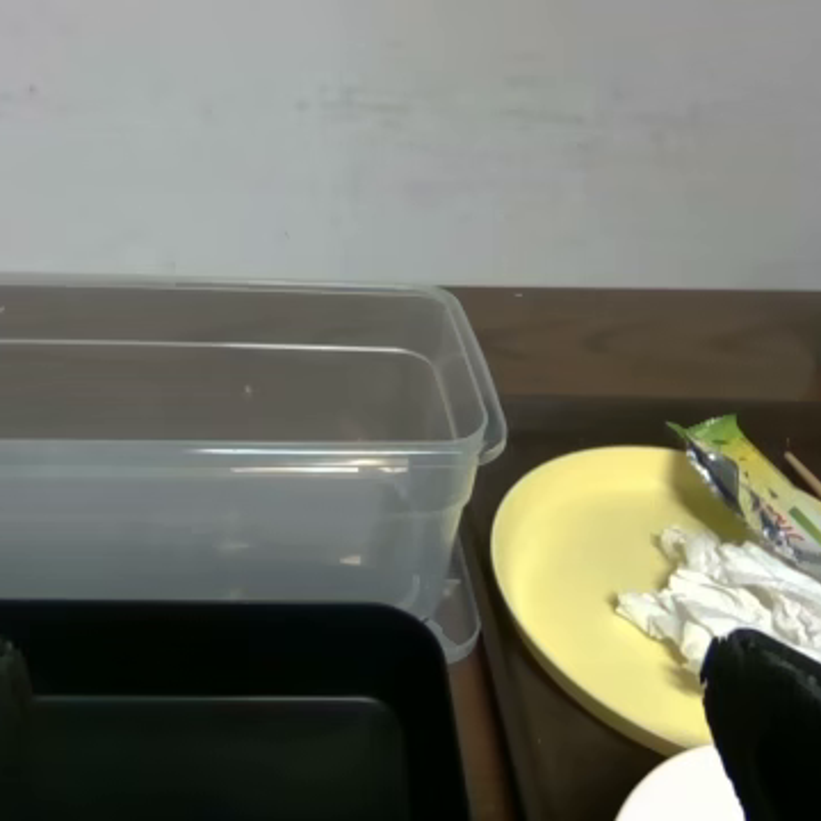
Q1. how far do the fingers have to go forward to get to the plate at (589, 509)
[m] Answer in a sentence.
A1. Only counting the approach direction, the plate at (589, 509) is forward of the fingertip plane by 0.237 meters.

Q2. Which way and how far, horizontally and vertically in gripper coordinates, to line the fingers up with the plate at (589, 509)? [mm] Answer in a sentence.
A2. The alignment correction needed for the plate at (589, 509) in gripper coordinates is 112 millimeters to the right and 133 millimeters down.

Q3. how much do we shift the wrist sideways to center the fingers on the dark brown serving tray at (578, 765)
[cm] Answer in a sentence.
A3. The side-to-side move that centers the gripper on the dark brown serving tray at (578, 765) is 7.6 centimeters to the right.

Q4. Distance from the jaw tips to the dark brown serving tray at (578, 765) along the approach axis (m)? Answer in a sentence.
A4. The remaining forward travel before the fingers are even with the dark brown serving tray at (578, 765) is 0.106 meters.

